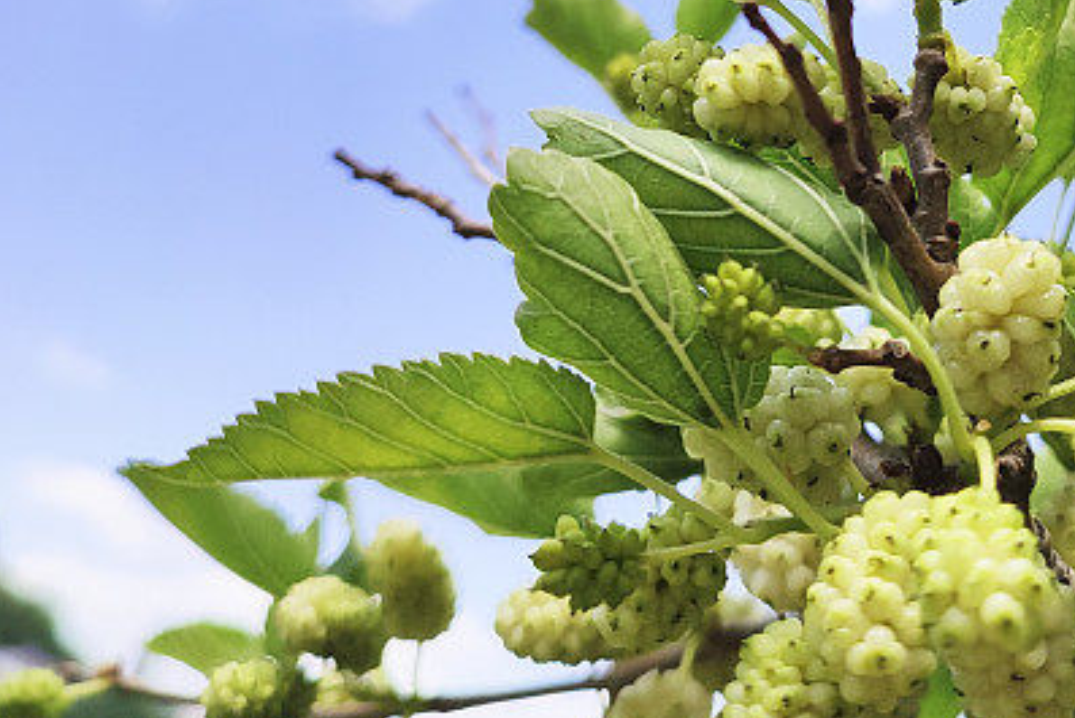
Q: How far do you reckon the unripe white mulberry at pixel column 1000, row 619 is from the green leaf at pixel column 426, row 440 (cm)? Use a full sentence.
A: The distance separating the unripe white mulberry at pixel column 1000, row 619 and the green leaf at pixel column 426, row 440 is roughly 6.9 cm.
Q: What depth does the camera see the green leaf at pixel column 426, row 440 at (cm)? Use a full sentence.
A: The green leaf at pixel column 426, row 440 lies at roughly 24.2 cm from the camera.
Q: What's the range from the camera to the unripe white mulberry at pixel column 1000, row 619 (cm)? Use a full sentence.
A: From the lens, the unripe white mulberry at pixel column 1000, row 619 is about 20.0 cm away.
